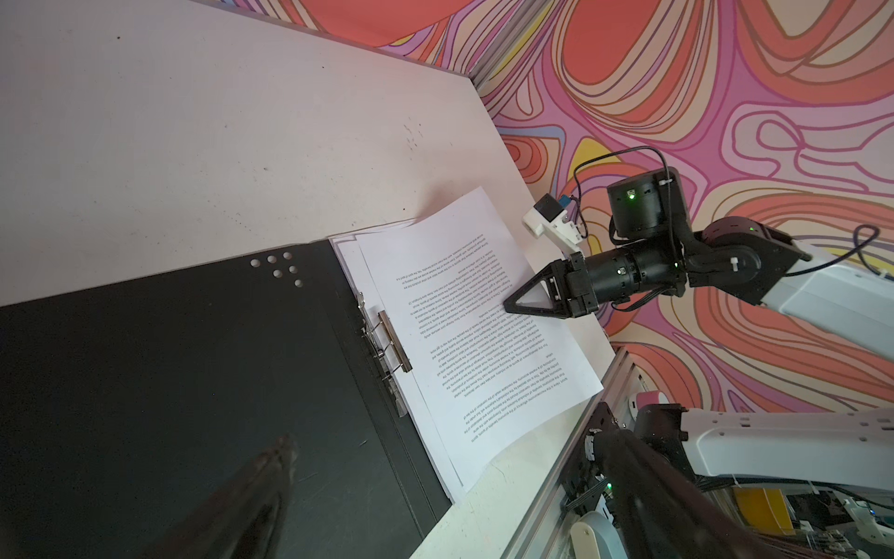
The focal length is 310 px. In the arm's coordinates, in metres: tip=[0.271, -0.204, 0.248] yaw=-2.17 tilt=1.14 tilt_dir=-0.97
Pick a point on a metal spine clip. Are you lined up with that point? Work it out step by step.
Metal spine clip: pixel (370, 329)
Going straight down, the gripper lands at: (269, 472)
Error right in the image: about 0.070 m
Error up in the image: about 0.131 m
Image right, in the arm's axes = (cos(yaw), sin(yaw)) = (cos(-2.17), sin(-2.17)) = (-0.564, -0.826)
Image up, in the arm's axes = (-sin(yaw), cos(yaw)) = (0.826, -0.564)
Move = error right * image right + error up * image up = 0.070 * (-0.564, -0.826) + 0.131 * (0.826, -0.564) = (0.069, -0.132) m
New position = tip + move = (0.271, -0.204) + (0.069, -0.132) = (0.340, -0.336) m
Distance to move = sqrt(0.069^2 + (-0.132)^2) = 0.149 m
Lined up (within 0.02 m)? 0.149 >= 0.02, so no
